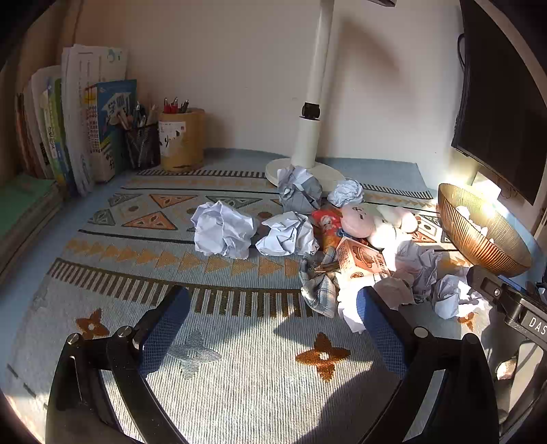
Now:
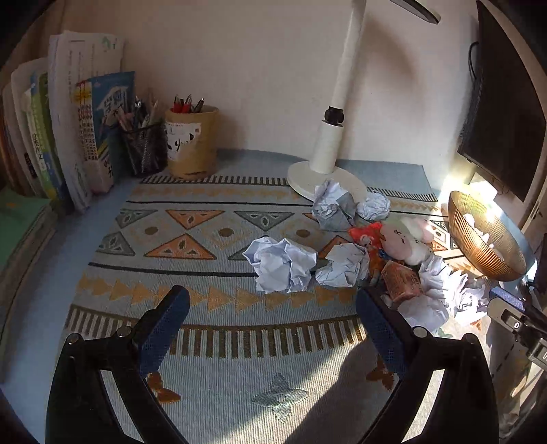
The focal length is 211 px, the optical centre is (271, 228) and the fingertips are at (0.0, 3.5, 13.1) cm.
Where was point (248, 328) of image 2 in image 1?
[183, 284]
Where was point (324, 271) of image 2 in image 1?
[263, 238]
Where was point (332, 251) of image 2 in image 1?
[270, 219]
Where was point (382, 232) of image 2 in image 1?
[341, 210]
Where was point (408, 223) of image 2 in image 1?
[385, 211]
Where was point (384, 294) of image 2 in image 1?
[336, 272]
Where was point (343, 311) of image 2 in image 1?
[284, 284]
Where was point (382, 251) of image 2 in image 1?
[341, 231]
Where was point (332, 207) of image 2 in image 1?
[289, 186]
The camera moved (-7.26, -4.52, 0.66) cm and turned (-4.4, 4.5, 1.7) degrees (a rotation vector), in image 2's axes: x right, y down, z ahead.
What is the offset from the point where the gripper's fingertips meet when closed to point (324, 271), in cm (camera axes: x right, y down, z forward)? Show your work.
Same point in image 1: (263, 238)
Lens distortion: small
Without the rotation = (263, 238) rotated by (4.4, -4.5, -1.7) degrees = (246, 222)
Shift in x = 246 - 324 = -78 px
Pixels from centre = 246 - 271 = -25 px
Depth = (focal length * move right - pixels from centre * move ahead) / shift = (211 * (-7.26) - (-25) * 0.66) / (-78) = (-1531.86 - (-16.5)) / (-78) = -1515.36 / (-78) = 19.4 cm
Right of the camera ≈ 5.1 cm
Down from the camera ≈ 4.2 cm
Offset = (right, down, depth) - fingertips = (5.1, 4.2, 19.4) - (0.0, 3.5, 13.1) = (5.1, 0.7, 6.3) cm
If I closed now, would that point be between the fingertips? no
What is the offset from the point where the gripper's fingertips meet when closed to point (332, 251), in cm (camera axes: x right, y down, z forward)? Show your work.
Same point in image 1: (270, 219)
Lens distortion: small
Without the rotation = (270, 219) rotated by (4.4, -4.5, -1.7) degrees = (253, 203)
Shift in x = 253 - 332 = -79 px
Pixels from centre = 253 - 271 = -18 px
Depth = (focal length * move right - pixels from centre * move ahead) / shift = (211 * (-7.26) - (-18) * 0.66) / (-79) = (-1531.86 - (-11.88)) / (-79) = -1519.98 / (-79) = 19.2 cm
Right of the camera ≈ 5.8 cm
Down from the camera ≈ 2.2 cm
Offset = (right, down, depth) - fingertips = (5.8, 2.2, 19.2) - (0.0, 3.5, 13.1) = (5.8, -1.3, 6.1) cm
If I closed now, would that point be between the fingertips? no
